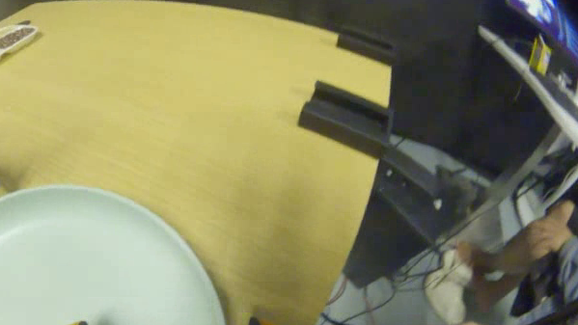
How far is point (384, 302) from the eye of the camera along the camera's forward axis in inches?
34.41

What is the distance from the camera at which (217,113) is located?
0.905 feet

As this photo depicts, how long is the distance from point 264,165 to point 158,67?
0.193 meters

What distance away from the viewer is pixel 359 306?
33.63 inches

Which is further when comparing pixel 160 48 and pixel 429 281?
pixel 429 281

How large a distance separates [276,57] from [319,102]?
123mm

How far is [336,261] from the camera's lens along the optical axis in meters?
0.193

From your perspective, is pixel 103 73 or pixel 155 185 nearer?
pixel 155 185

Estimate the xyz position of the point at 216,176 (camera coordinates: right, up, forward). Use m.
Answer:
(-0.052, -0.012, 0.225)

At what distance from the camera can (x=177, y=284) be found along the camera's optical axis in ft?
0.514

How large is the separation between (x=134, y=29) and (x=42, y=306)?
17.22 inches

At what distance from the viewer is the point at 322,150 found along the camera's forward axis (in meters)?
0.261

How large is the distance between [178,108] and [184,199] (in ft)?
0.372

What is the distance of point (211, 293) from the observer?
148mm

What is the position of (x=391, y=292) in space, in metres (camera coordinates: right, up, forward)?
(0.358, -0.435, 0.894)

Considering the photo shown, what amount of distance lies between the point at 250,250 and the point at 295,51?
293 mm

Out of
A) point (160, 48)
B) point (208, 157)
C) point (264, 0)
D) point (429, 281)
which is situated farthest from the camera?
point (429, 281)

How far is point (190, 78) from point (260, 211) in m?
0.190

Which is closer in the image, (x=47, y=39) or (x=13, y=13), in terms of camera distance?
(x=47, y=39)

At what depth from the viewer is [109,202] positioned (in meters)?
0.170

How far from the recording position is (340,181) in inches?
9.47

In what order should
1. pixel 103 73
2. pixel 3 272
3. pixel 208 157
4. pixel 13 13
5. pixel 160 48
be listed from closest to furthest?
pixel 3 272 → pixel 208 157 → pixel 103 73 → pixel 160 48 → pixel 13 13

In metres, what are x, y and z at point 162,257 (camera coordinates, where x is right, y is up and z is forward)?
(-0.072, -0.064, 0.165)
